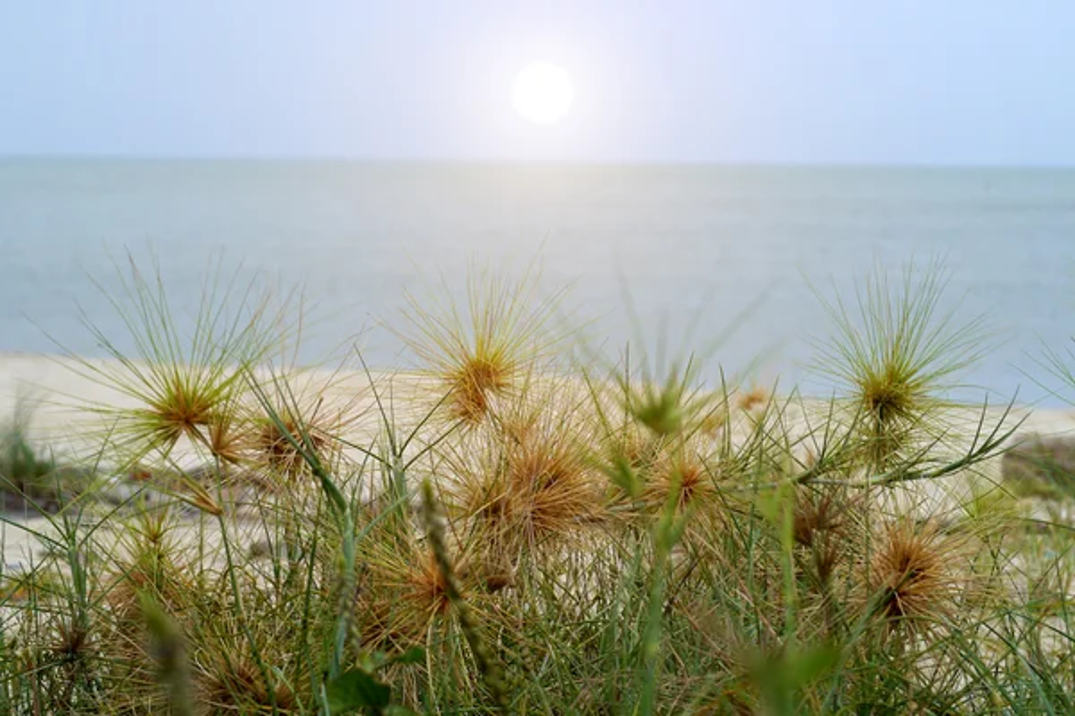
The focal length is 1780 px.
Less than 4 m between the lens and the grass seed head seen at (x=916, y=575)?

Yes

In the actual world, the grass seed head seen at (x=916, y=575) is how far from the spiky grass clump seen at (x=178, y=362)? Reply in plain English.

Approximately 1.0 m.

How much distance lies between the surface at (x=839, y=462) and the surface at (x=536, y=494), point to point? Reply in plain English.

The distance is about 0.5 m.

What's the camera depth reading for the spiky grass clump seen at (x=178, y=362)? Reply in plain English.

Roughly 2.3 m.

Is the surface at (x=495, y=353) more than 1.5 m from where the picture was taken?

Yes

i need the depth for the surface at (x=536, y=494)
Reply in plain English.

Roughly 2.1 m.

